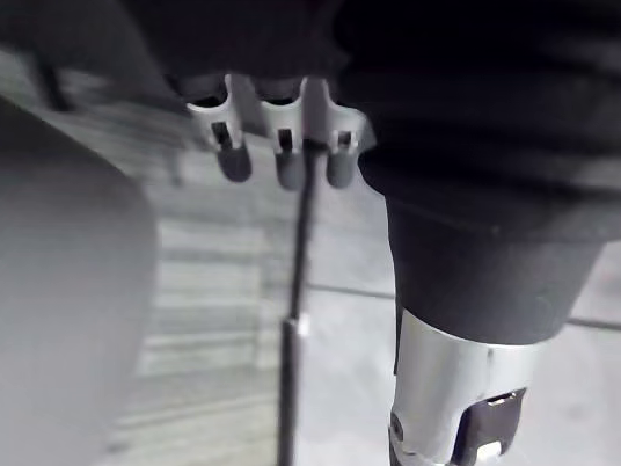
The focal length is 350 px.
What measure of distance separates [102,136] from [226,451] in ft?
1.927

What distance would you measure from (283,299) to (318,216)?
0.184 meters

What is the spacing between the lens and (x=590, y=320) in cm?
29.2

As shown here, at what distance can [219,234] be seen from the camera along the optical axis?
653 mm

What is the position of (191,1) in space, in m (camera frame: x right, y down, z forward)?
(-0.025, -0.050, 0.080)

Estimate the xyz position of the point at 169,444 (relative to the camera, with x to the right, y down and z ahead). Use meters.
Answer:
(-0.241, 0.363, 0.599)

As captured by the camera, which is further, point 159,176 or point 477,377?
point 159,176

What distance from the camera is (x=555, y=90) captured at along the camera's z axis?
4.7 cm

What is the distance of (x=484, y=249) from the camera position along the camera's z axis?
63 millimetres

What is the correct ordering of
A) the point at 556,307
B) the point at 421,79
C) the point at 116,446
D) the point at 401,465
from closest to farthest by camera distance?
the point at 421,79, the point at 556,307, the point at 401,465, the point at 116,446

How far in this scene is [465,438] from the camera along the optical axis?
0.101 metres

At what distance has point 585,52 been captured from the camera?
0.141ft

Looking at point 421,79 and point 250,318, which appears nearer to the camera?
point 421,79

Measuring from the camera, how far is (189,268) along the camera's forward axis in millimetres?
625

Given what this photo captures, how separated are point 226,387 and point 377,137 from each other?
0.677 meters

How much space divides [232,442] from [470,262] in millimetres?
727

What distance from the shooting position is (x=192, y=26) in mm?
87

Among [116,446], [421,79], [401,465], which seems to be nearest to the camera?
[421,79]

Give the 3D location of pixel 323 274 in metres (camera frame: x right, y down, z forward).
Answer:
(0.027, 0.078, 0.668)

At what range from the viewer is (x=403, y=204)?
0.069 meters

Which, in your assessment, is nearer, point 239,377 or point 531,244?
point 531,244

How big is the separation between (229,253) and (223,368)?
0.213 metres
